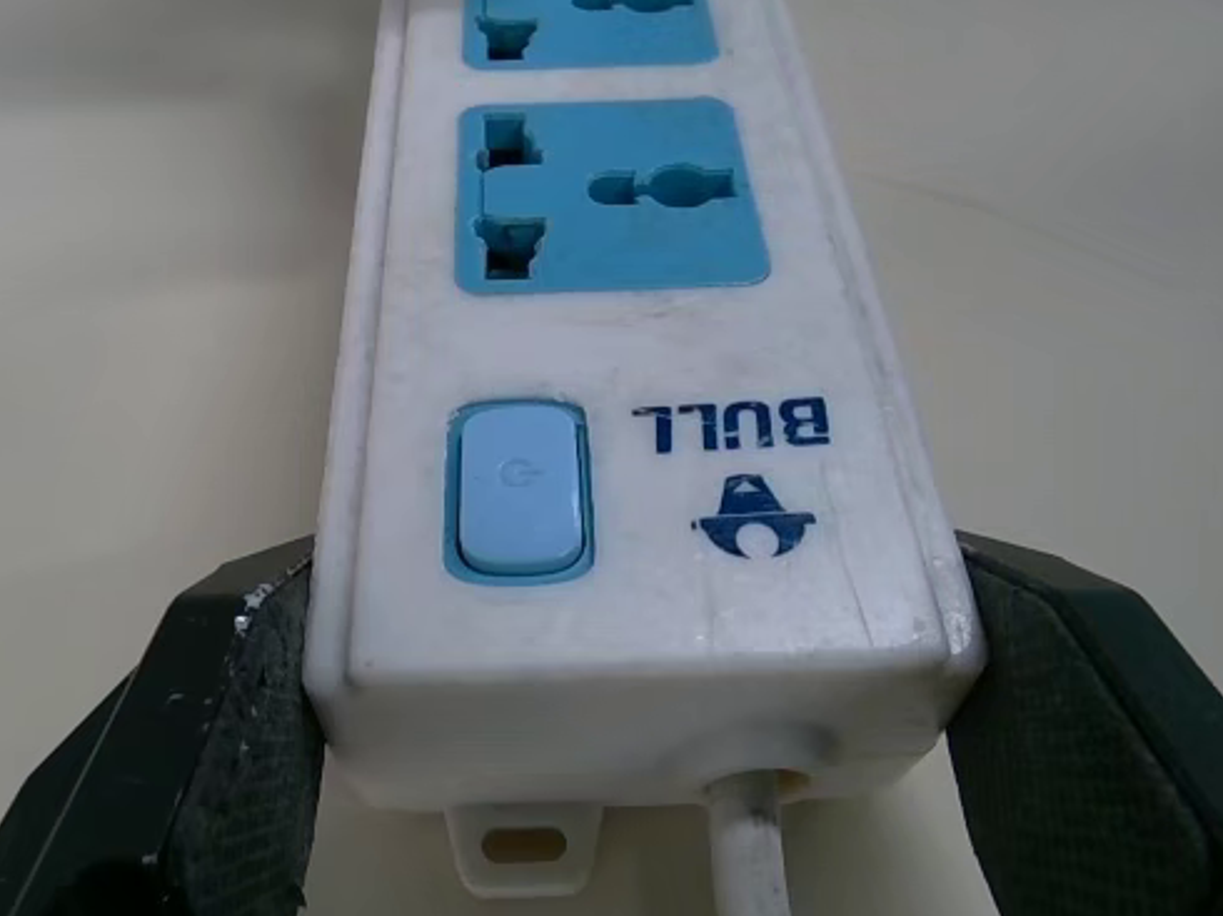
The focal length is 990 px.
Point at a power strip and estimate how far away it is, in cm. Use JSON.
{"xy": [637, 547], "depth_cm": 8.3}
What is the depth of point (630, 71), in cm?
12.4
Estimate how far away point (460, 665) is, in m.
0.078
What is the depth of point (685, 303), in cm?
10.0
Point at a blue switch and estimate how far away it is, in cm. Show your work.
Pixel: (520, 517)
Endpoints: (455, 492), (587, 492)
Apparent size = 587 − 455 = 132 px
Physical size ≈ 1.2 cm
Distance = focal length × physical size / apparent size = 990 × 1.2 / 132 = 9.0 cm
